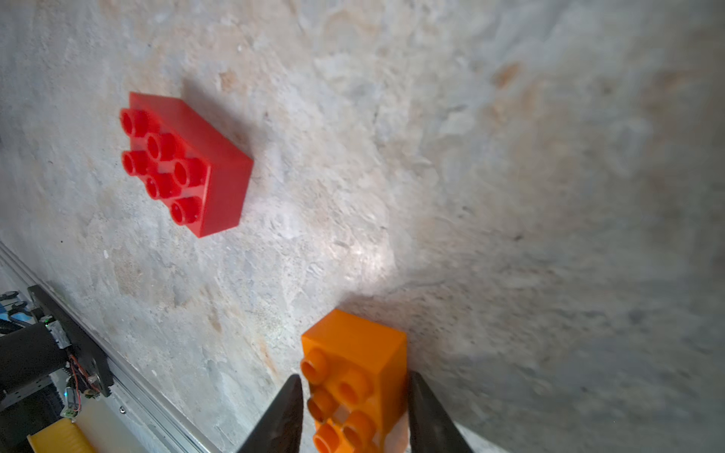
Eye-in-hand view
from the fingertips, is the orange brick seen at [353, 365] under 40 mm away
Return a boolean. true
